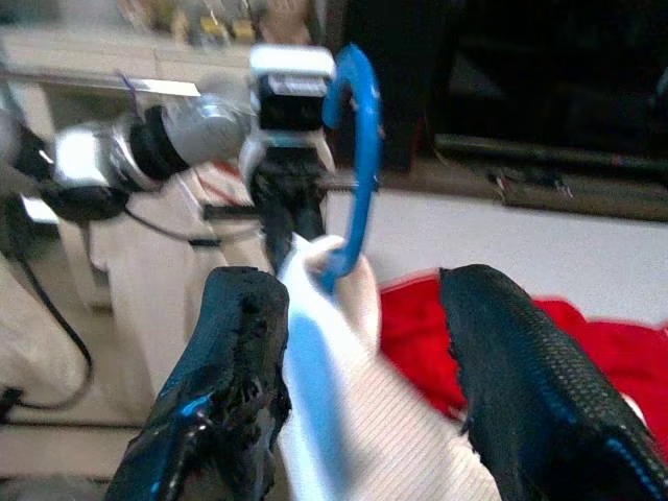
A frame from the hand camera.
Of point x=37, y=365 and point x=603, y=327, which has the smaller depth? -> Point x=603, y=327.
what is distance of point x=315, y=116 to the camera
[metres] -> 0.267 metres.
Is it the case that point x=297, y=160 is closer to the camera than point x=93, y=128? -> Yes.
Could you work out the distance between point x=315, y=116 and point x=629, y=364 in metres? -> 0.385 metres.
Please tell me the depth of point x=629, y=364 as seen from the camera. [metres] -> 0.406 metres.
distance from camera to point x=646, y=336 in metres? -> 0.447 metres.
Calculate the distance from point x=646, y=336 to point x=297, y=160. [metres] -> 0.422 metres.
